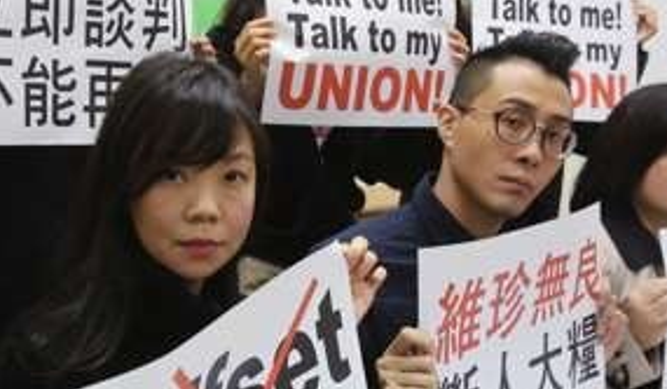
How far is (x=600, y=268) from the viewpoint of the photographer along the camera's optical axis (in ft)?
4.76

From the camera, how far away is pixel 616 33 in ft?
7.24

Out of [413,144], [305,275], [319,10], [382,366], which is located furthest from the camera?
[413,144]

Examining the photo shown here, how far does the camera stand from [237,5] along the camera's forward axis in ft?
6.12

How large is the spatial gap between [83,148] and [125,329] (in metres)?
0.58

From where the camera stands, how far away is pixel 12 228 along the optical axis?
1.40 m

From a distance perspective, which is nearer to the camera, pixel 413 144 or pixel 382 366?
pixel 382 366

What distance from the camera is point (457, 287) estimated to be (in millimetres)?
1170

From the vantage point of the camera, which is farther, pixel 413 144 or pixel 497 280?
pixel 413 144

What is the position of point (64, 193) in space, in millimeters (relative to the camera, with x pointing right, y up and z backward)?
(-539, 2, -1448)

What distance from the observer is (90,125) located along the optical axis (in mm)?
1427

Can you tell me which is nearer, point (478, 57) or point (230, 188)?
point (230, 188)

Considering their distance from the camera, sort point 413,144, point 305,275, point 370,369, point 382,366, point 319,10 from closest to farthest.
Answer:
point 305,275, point 382,366, point 370,369, point 319,10, point 413,144

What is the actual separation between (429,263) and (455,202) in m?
0.42

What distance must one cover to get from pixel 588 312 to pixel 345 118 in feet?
2.29

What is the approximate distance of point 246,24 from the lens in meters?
1.75

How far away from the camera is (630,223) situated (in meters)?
1.85

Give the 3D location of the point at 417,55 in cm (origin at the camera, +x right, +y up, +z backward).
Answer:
(20, 35, -190)

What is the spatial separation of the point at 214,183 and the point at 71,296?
0.85 feet

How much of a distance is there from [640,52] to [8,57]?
1798mm

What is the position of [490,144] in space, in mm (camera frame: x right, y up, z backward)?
(287, 95, -1458)

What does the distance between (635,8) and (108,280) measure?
70.8 inches

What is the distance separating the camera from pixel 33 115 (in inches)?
53.6
